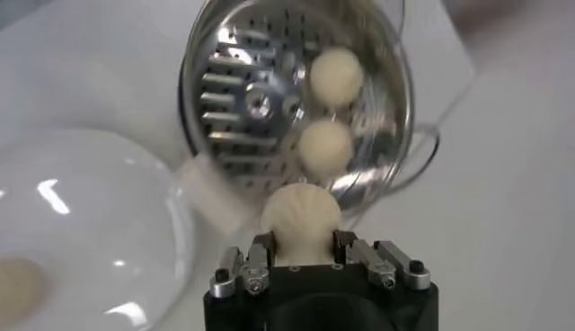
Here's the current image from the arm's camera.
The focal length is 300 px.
Q1. the camera and the pot at pixel (385,53) less than 200mm apart?
A1. No.

Q2. Please tell me the depth of the point at (31,38) as seen from the camera. No need to be exact.
A2. Approx. 394mm.

Q3. What's the depth of the point at (87,83) in this frame? No need to be exact.
A3. Approx. 423mm.

Q4. The point at (349,87) is how far from the camera? No need to be exact.
A4. Approx. 389mm.

Q5. If you measured straight from the point at (101,132) to the pot at pixel (385,53) with a ruler, what would you get? No need to be exact.
A5. Approx. 415mm.

Q6. i need the depth for the point at (101,132)
No need to be exact.
A6. Approx. 417mm.

